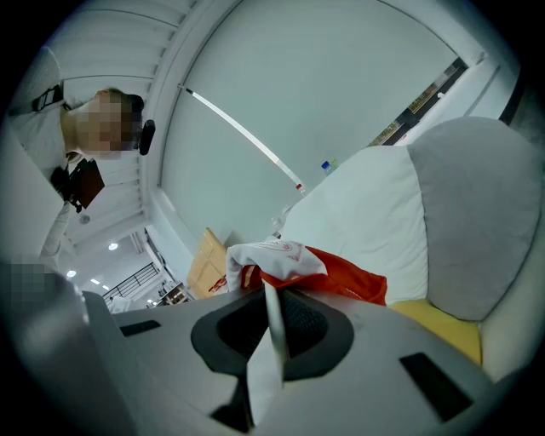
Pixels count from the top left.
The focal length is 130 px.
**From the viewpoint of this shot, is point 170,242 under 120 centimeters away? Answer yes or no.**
No

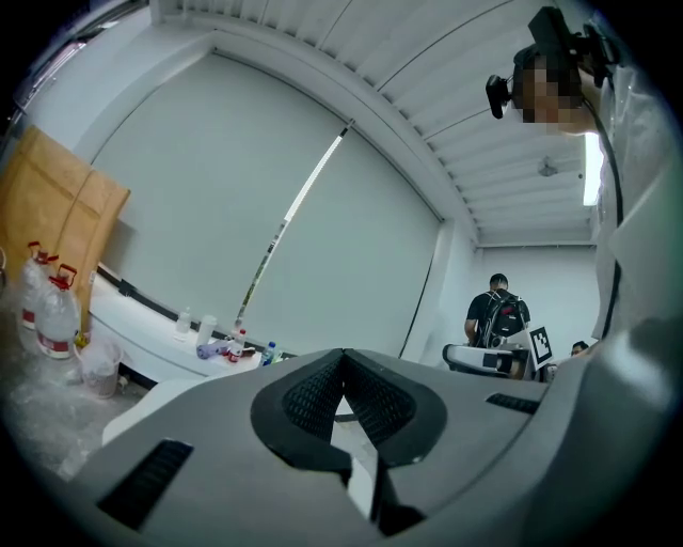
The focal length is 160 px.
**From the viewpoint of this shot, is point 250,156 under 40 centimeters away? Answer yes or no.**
No

